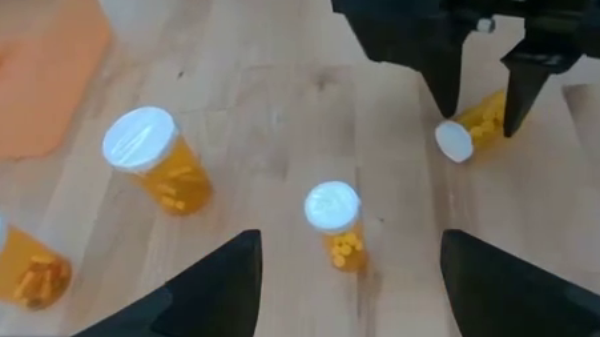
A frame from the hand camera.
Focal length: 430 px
If I'm looking through this camera, how far away is the upright white-capped bottle located at (337, 225), in cm?
Answer:
19.9 centimeters.
What is the depth value of the spot at pixel (24, 96), in cm?
Answer:
32.9 centimeters.
Taking depth into account, what's the distance between the upright white-capped bottle located at (337, 225) and the spot at pixel (24, 96), in cm?
Answer:
27.1 centimeters.
please estimate depth for the spot at pixel (330, 279)
[cm]
Answer:
24.8 centimeters.
Give me the depth of the spot at pixel (53, 71). [cm]
Answer:
36.0 centimeters.
Compute the depth of the spot at pixel (322, 11) in camera coordinates. [cm]
Answer:
38.7 centimeters.
